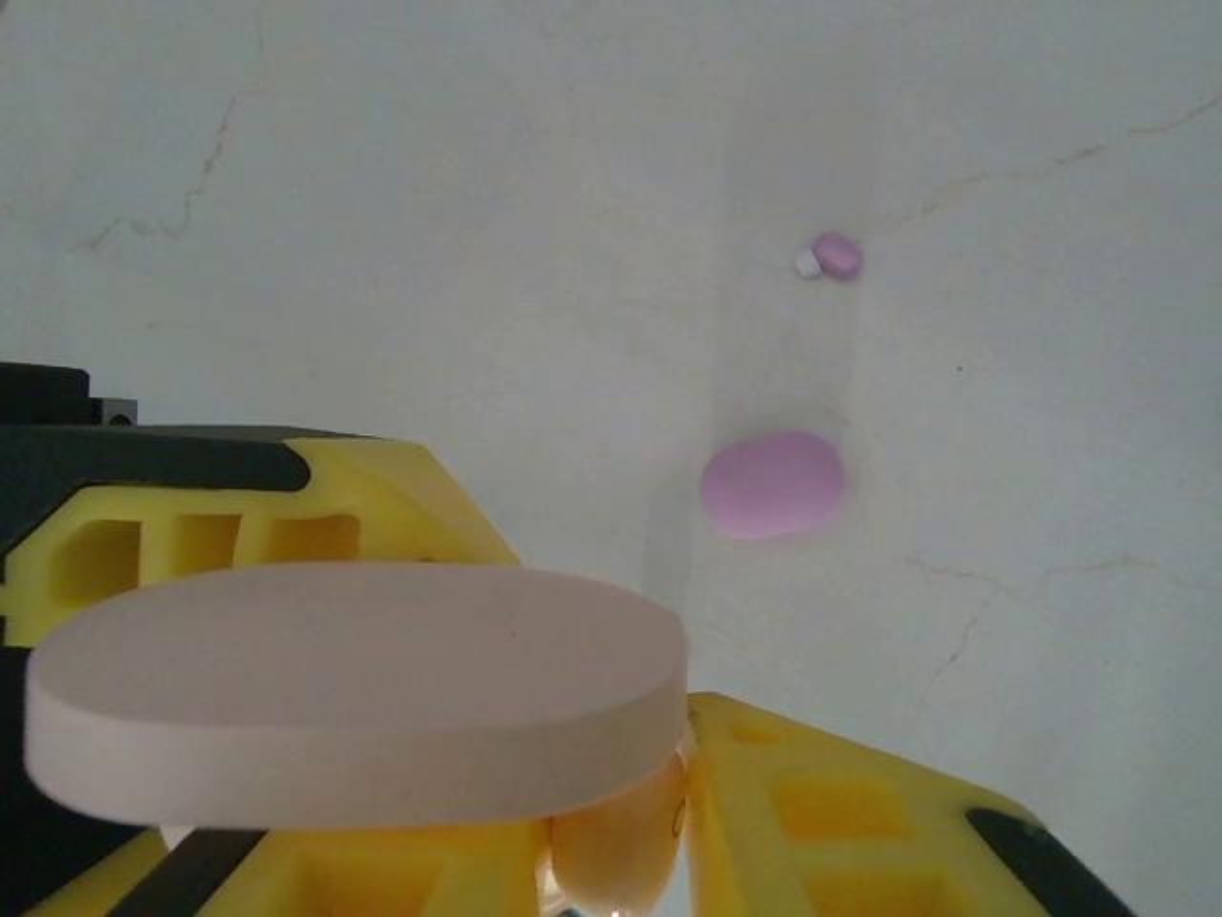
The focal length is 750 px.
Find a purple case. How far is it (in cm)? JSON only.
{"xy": [772, 482], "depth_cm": 30.8}
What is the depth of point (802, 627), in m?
0.33
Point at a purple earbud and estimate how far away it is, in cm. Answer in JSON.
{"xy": [835, 255], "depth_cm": 31.7}
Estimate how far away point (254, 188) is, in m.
0.41
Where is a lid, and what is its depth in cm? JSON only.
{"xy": [363, 688], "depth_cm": 5.9}
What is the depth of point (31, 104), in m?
0.46
